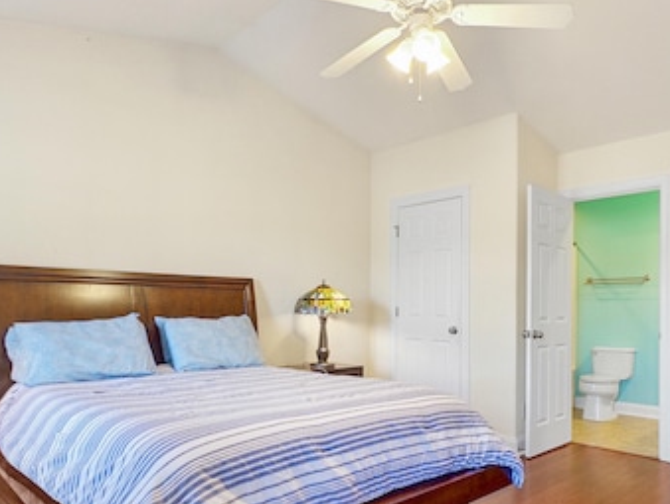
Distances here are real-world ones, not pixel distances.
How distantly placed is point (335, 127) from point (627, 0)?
248 centimetres

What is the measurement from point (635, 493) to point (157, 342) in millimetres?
3152

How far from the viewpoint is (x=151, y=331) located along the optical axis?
11.9 ft

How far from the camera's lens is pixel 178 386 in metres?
2.71

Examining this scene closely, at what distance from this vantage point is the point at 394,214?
4861 mm

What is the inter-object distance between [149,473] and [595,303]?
5281mm

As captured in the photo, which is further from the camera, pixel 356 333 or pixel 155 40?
pixel 356 333

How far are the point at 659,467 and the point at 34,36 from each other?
16.0ft

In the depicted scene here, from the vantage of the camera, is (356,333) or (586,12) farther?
(356,333)

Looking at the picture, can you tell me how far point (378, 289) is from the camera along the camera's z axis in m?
4.94

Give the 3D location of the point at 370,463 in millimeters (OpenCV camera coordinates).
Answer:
(135, 774, 1851)

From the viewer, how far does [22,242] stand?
3.37 meters

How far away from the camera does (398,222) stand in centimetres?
483

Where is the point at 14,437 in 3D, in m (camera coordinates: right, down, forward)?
(-1.44, 0.86, 2.46)

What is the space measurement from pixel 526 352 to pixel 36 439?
3.04m

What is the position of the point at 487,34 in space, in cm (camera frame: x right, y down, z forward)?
(97, -133, 346)

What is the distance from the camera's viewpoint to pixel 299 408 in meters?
2.10

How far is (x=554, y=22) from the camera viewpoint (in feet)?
7.34

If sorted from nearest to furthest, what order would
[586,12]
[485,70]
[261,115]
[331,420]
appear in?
[331,420], [586,12], [485,70], [261,115]

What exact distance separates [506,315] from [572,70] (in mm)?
1694

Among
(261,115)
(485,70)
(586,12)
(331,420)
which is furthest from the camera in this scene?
(261,115)

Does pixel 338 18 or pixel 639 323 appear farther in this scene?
pixel 639 323

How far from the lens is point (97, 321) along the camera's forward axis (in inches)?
131
